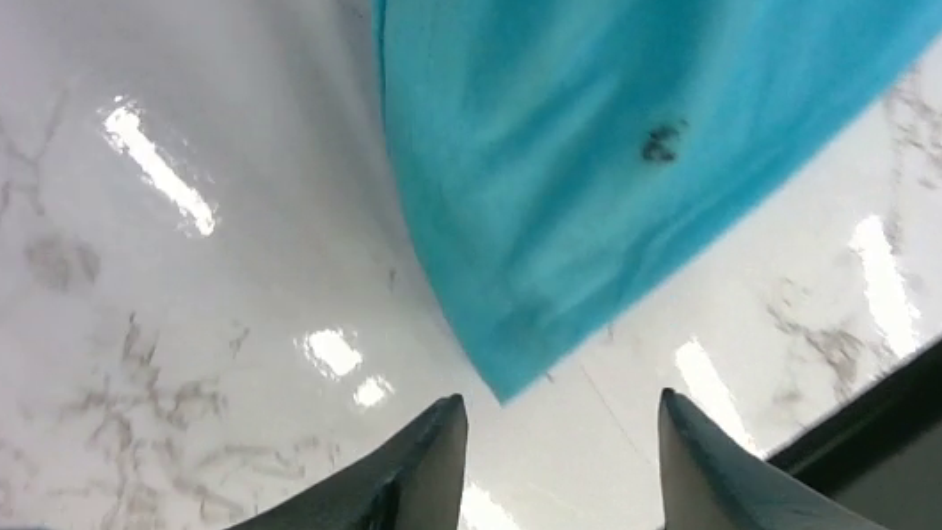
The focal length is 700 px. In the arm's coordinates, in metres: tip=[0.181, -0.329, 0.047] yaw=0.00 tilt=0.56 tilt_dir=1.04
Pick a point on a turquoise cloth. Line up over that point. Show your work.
Turquoise cloth: at (610, 70)
Where the gripper would land: (517, 346)
Offset right in the image ≈ 0.023 m
Offset up in the image ≈ 0.068 m
Image right, in the arm's axes = (cos(yaw), sin(yaw)) = (cos(0.00), sin(0.00)) = (1.000, 0.000)
Image up, in the arm's axes = (-sin(yaw), cos(yaw)) = (0.000, 1.000)
Move = offset right * image right + offset up * image up = 0.023 * (1.000, 0.000) + 0.068 * (0.000, 1.000) = (0.023, 0.068) m
New position = tip + move = (0.181, -0.329) + (0.023, 0.068) = (0.204, -0.261) m
Length of the move = sqrt(0.023^2 + 0.068^2) = 0.072 m
Lined up to begin with (within 0.02 m)? 0.072 >= 0.02, so no
